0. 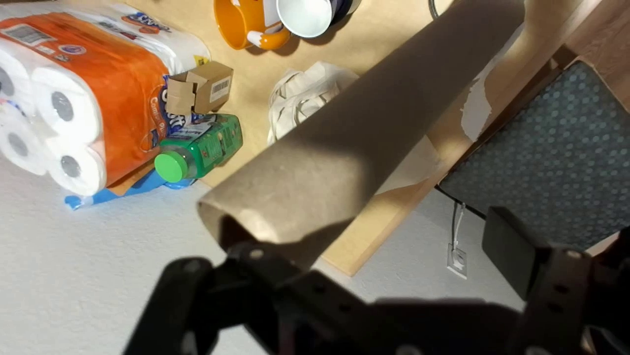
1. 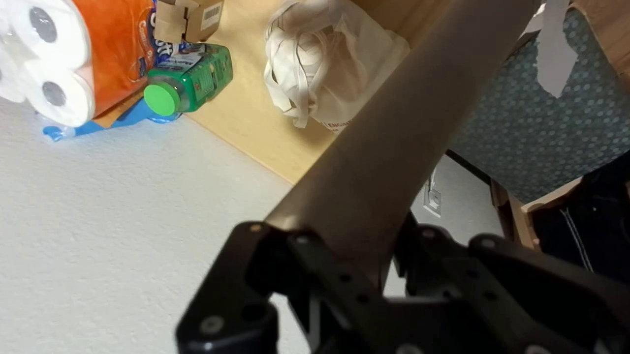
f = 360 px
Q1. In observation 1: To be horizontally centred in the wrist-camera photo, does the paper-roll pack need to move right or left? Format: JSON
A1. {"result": "right"}

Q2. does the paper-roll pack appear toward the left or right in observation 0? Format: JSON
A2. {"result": "left"}

